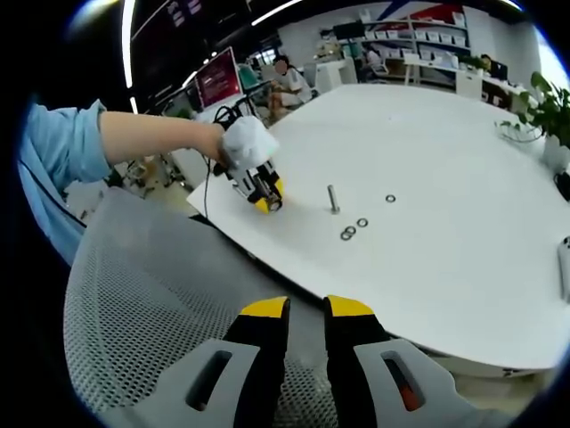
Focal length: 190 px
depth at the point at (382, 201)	31.8 cm
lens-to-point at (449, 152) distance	34.4 cm
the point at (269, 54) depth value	342.0 cm
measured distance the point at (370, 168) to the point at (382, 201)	10.4 cm
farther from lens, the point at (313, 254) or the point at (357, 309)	The point at (313, 254)
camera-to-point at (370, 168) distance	38.7 cm
